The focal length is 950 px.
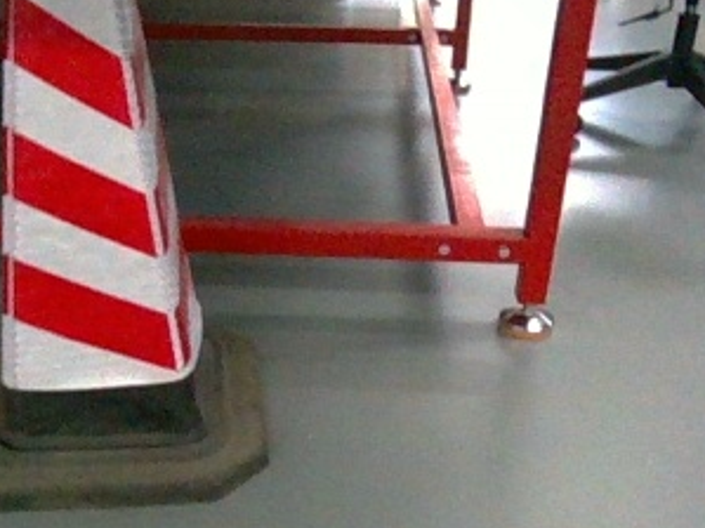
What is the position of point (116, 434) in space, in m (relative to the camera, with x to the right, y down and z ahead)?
(-0.263, 0.190, 1.025)

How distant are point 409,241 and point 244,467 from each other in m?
0.431

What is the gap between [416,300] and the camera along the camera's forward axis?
1.451m

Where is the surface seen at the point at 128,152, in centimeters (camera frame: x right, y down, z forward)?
(-22.3, -11.0, 94.5)

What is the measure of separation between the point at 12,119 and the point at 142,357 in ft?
0.904

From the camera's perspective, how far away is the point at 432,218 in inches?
68.94

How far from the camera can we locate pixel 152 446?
1.026 metres

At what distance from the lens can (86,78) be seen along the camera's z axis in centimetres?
91.9

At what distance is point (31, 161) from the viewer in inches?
36.69

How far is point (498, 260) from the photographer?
1323mm

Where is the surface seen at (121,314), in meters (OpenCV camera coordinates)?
(-0.245, 0.054, 0.989)

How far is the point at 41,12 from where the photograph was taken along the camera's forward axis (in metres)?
0.898

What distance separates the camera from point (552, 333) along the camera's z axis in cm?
137.2

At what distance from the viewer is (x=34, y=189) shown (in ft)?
3.083
